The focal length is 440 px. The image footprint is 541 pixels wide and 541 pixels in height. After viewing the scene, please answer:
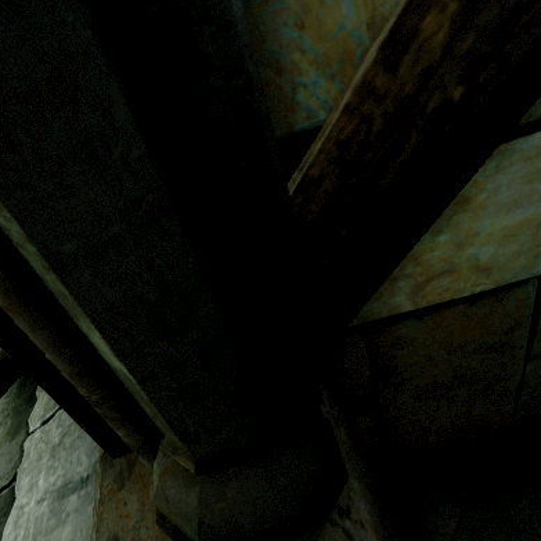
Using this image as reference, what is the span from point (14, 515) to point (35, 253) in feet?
5.05

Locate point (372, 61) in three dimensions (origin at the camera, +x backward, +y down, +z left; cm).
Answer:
(-72, -34, -16)

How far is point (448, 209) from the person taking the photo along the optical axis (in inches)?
39.5

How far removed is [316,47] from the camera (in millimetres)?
664

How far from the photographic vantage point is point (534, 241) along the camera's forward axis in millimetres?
1125

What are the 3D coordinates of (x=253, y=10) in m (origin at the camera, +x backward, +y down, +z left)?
(-0.61, -0.37, 0.03)

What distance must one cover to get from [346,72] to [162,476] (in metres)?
0.84

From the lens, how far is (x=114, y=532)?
3.70 ft

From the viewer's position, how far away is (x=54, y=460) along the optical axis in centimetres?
156

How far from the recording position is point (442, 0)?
0.68 meters

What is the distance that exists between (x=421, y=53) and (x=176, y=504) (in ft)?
3.08

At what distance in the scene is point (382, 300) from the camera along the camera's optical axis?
3.81 ft

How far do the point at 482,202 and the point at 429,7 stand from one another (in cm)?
46

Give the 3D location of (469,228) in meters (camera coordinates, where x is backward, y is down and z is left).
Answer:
(-1.05, -0.10, -0.43)

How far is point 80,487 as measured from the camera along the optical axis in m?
1.37

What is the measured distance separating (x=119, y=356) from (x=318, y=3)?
580 mm

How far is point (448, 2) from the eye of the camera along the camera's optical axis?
68cm
